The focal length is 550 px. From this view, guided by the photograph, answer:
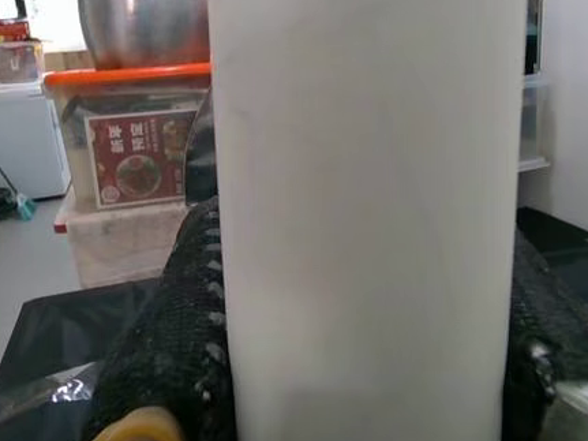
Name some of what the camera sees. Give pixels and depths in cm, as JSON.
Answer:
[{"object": "steel pot", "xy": [138, 6], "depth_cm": 112.1}, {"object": "held leg", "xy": [367, 179], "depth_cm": 5.4}]

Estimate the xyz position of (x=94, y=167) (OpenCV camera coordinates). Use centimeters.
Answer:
(-41.8, -11.2, 114.9)

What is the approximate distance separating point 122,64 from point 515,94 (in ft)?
4.005

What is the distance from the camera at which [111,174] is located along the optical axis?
1.161 meters

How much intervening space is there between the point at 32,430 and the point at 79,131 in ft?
2.405

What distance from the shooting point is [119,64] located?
3.840 feet

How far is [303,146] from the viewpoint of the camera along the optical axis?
55mm

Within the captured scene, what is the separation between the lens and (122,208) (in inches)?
46.31

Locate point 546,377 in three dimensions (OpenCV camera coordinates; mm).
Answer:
(26, 16, 59)

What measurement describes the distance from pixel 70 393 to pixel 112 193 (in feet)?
2.129

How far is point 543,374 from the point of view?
59 millimetres

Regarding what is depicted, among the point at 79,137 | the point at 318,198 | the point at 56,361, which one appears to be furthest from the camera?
the point at 79,137

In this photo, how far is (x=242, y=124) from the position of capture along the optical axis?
0.187 ft

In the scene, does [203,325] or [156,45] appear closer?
[203,325]

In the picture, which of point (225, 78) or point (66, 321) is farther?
point (66, 321)

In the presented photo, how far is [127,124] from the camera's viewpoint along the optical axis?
1.132m

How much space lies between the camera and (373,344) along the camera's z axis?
0.056 meters

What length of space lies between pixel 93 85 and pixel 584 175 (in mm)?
932
